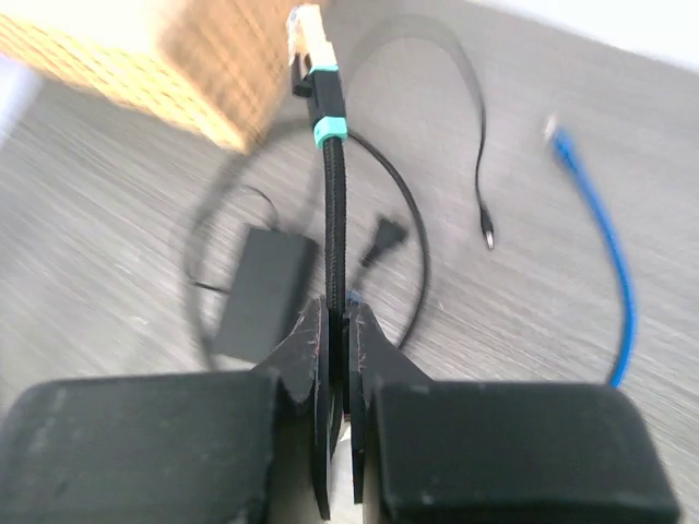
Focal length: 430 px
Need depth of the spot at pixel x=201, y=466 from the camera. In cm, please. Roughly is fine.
It's 3 cm away.
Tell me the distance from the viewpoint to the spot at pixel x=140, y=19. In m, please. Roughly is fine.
0.25 m, roughly.
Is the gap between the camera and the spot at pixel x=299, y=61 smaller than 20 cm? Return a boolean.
True
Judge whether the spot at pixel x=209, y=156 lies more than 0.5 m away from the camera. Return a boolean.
False
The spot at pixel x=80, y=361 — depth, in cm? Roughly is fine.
Around 40 cm.
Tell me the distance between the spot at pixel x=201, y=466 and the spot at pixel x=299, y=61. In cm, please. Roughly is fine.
Just about 13 cm.
